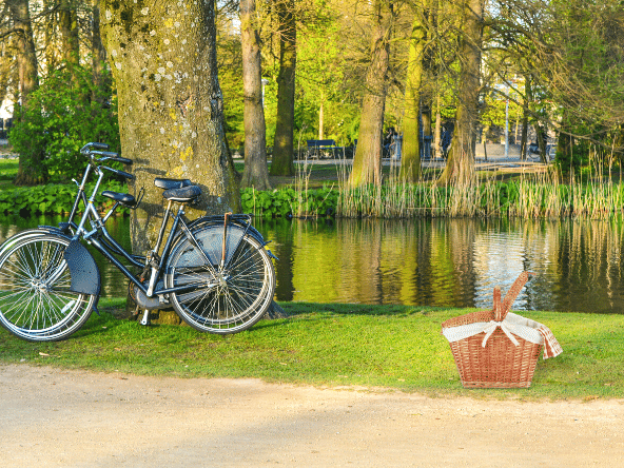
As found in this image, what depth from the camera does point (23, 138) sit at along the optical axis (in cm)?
2592

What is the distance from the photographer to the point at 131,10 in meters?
7.47

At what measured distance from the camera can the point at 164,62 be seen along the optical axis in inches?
296

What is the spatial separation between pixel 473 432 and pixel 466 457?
0.48m

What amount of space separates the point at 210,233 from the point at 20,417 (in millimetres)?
2315

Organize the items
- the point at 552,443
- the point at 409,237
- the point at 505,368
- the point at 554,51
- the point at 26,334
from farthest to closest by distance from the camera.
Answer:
the point at 554,51 > the point at 409,237 > the point at 26,334 > the point at 505,368 > the point at 552,443

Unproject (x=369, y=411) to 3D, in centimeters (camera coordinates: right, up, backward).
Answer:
(33, -101, -560)

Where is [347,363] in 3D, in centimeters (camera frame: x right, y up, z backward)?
(24, -89, -681)

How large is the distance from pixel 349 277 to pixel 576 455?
9.34 m

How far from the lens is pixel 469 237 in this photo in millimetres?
19729

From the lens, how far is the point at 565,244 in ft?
61.6

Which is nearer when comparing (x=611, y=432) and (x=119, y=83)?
(x=611, y=432)

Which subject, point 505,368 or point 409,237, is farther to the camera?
point 409,237

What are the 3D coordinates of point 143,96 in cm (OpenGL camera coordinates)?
(-129, 106, -757)

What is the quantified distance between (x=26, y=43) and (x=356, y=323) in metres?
20.4

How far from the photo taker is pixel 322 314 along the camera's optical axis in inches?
342

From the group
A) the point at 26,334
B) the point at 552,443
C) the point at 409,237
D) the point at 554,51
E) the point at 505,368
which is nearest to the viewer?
the point at 552,443

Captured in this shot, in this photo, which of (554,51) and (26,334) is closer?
(26,334)

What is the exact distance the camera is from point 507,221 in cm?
2312

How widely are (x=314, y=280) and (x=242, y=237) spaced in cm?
651

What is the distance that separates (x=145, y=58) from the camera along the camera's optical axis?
24.6ft

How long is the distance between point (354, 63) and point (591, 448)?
2077cm

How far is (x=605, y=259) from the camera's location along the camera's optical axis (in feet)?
53.9
